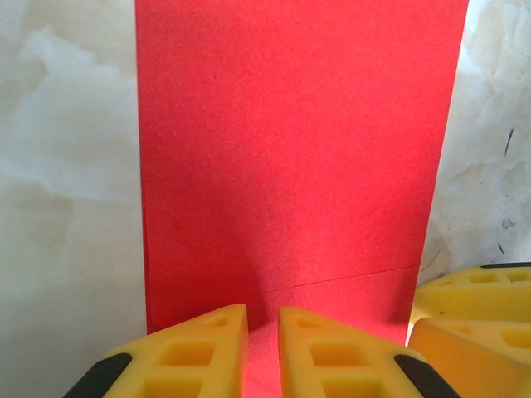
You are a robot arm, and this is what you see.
Relative to my fingertips, how far to the side is the thin red paper sheet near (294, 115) in mm? A rough figure will do.
8 millimetres to the right
I need the approach-axis distance from the fingertips to the thin red paper sheet. Measure in mm. A rough figure will do.
~22 millimetres
